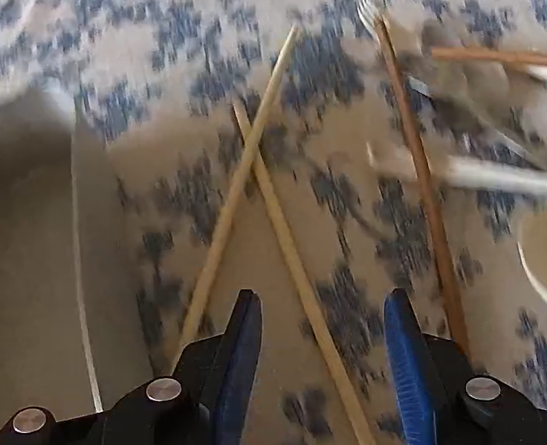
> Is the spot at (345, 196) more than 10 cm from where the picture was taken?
Yep
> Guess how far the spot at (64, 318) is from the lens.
Approx. 18.3 cm
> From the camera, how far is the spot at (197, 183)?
Approx. 21.0 cm
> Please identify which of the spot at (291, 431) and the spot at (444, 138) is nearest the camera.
The spot at (291, 431)
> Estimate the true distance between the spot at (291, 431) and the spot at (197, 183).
Approx. 11.7 cm
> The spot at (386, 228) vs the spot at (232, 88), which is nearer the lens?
The spot at (386, 228)
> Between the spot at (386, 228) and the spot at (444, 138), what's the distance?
Approx. 5.9 cm
